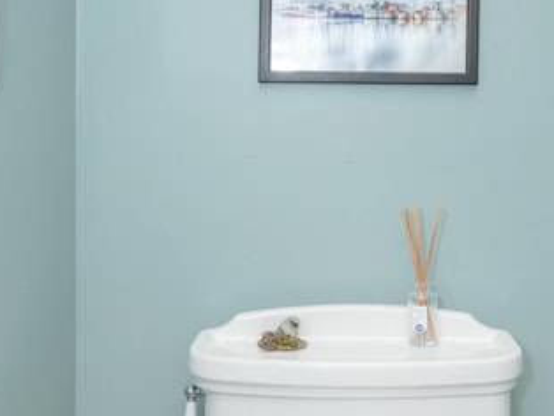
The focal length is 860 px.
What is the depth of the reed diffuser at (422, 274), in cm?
155.7
